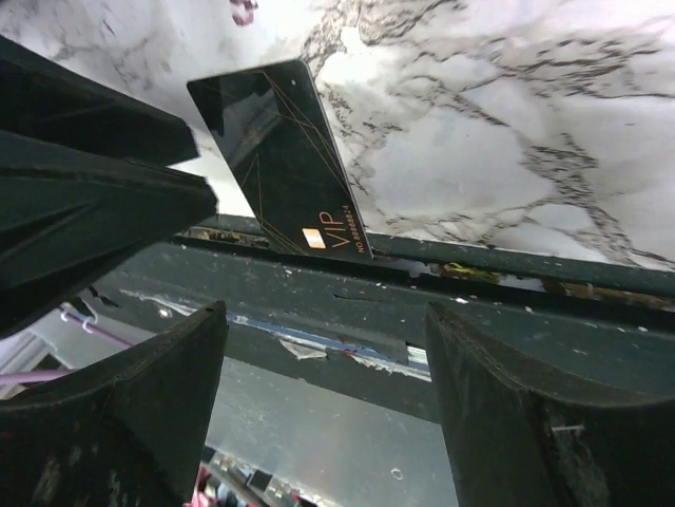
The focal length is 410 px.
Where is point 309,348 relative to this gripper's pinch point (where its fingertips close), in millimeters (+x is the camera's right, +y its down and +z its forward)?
(-14, 38, 109)

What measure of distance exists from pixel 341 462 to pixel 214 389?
333 millimetres

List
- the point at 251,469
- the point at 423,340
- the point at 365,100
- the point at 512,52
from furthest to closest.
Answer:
the point at 251,469
the point at 423,340
the point at 365,100
the point at 512,52

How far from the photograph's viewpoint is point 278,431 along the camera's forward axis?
1.450 feet

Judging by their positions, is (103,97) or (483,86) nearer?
(483,86)

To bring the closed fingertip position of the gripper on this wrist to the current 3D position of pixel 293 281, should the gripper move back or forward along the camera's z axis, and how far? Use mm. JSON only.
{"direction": "forward", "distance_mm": 73}

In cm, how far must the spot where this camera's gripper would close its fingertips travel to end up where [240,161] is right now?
7.1

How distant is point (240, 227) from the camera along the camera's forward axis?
208 millimetres

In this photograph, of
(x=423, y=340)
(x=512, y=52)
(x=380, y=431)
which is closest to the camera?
(x=512, y=52)

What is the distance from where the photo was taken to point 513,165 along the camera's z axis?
0.396ft

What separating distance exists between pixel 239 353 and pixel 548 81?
27.9 cm

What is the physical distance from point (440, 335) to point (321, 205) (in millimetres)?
71

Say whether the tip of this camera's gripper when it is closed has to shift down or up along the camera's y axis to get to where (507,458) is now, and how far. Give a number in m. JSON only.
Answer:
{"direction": "down", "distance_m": 0.019}

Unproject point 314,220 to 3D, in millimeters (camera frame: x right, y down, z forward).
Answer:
(-11, -15, 175)

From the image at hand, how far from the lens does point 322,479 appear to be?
0.52 meters

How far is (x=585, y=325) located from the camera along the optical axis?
156 millimetres

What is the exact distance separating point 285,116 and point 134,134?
0.181 feet

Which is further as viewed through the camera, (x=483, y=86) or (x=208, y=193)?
(x=208, y=193)

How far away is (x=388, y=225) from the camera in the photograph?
0.16 meters

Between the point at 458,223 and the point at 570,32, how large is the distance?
6.6 centimetres

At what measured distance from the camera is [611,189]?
114 mm

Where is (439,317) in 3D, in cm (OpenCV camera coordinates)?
(3.1, 1.9, 13.0)

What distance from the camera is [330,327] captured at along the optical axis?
23.9 centimetres

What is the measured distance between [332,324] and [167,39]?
6.21 inches

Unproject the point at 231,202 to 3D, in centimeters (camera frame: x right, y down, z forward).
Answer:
(-5.1, -2.5, 19.2)

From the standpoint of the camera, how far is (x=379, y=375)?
24.5 cm

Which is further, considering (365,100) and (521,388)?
(365,100)
